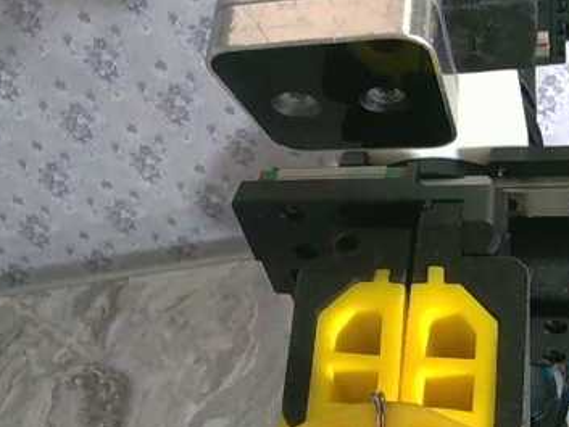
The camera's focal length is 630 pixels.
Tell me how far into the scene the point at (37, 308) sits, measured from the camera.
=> 75.0 centimetres.
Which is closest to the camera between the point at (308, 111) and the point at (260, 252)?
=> The point at (308, 111).
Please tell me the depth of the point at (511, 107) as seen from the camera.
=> 15.1 centimetres.
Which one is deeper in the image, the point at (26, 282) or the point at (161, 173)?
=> The point at (26, 282).
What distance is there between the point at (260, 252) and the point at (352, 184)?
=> 3.4 centimetres.
